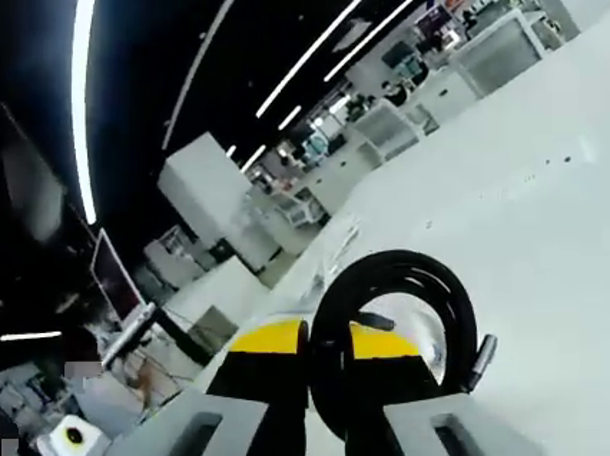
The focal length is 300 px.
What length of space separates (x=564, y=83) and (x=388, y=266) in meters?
0.67

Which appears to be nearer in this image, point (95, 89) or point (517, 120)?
point (517, 120)

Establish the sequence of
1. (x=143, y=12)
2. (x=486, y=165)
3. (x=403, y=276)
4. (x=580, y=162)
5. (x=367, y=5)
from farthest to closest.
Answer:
1. (x=367, y=5)
2. (x=143, y=12)
3. (x=486, y=165)
4. (x=580, y=162)
5. (x=403, y=276)

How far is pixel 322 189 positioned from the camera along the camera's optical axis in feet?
10.42

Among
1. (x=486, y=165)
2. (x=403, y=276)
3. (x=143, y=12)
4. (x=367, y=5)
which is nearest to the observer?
(x=403, y=276)

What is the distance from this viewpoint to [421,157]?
0.84m

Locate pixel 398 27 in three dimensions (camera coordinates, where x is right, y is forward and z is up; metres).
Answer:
(1.507, 3.977, 3.249)

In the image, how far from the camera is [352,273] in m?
0.12

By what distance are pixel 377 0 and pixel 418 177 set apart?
15.885ft

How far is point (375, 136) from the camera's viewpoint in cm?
241.3

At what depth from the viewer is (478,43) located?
108.4cm

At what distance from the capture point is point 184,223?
5431 mm

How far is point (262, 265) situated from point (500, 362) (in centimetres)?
478.6

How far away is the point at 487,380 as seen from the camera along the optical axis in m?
0.19

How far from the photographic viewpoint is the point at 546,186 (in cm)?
29.0

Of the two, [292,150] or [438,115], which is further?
[292,150]

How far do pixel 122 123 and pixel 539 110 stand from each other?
3.94m

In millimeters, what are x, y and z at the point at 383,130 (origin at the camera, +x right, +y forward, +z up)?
(638, 2332, 793)

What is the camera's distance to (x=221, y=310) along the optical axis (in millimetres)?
2152

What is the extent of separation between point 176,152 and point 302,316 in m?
4.96

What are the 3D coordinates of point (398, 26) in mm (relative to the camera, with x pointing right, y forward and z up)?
(1511, 3978, 3282)

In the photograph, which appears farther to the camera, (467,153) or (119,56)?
(119,56)

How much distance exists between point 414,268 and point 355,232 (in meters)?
0.60
